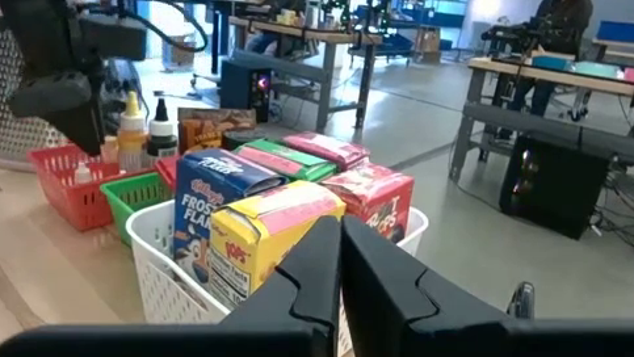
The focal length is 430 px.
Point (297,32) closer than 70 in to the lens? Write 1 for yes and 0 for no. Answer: 0
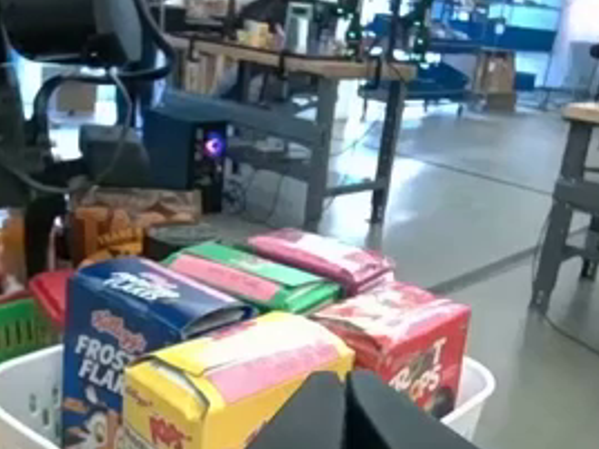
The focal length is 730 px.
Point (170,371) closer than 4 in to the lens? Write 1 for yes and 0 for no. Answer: 0
